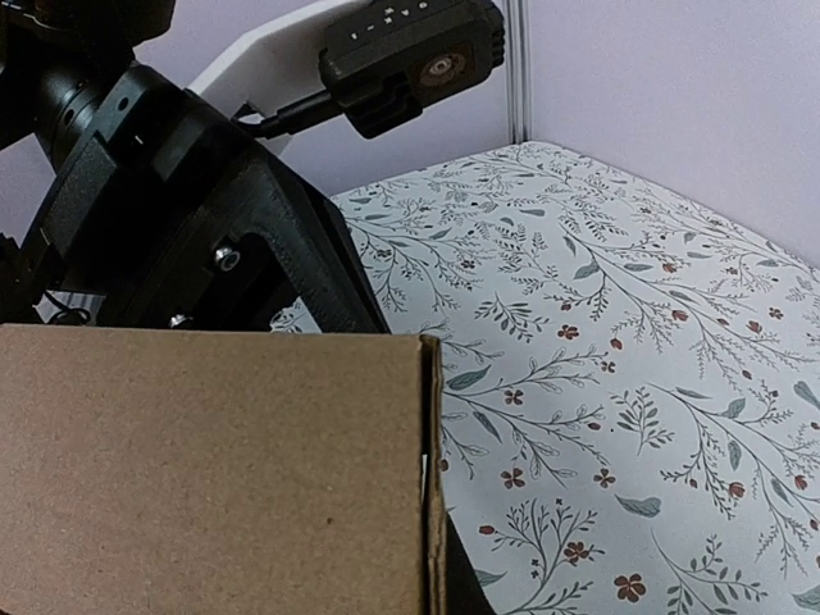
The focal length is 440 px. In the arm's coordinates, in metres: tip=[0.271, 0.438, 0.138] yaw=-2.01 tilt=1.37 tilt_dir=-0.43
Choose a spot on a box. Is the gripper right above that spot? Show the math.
Box: at (188, 473)
Where the gripper would land: (417, 529)
Error right in the image ≈ -0.030 m
Error up in the image ≈ -0.014 m, after correcting for the viewing angle (in raw pixels, the point is above the landing spot)
Image right, in the arm's axes = (cos(yaw), sin(yaw)) = (cos(-2.01), sin(-2.01)) = (-0.425, -0.905)
Image up, in the arm's axes = (-sin(yaw), cos(yaw)) = (0.905, -0.425)
Move = error right × image right + error up × image up = -0.030 × (-0.425, -0.905) + (-0.014) × (0.905, -0.425) = (0.000, 0.033) m
Target = tip + move = (0.271, 0.438) + (0.000, 0.033) = (0.271, 0.471) m
Distance to move = √(0.000² + 0.033²) = 0.033 m
Lined up (within 0.02 m)? 0.033 ≥ 0.02, so no
